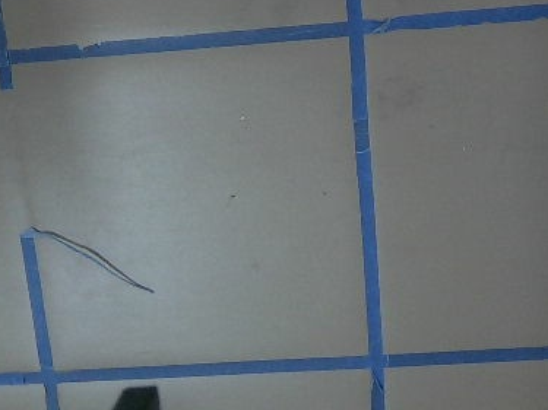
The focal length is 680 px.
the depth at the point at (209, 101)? 468 millimetres.
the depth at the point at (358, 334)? 497 millimetres.
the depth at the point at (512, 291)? 476 millimetres.
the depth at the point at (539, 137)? 449 millimetres.
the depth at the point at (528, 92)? 442 millimetres.
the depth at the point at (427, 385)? 501 millimetres.
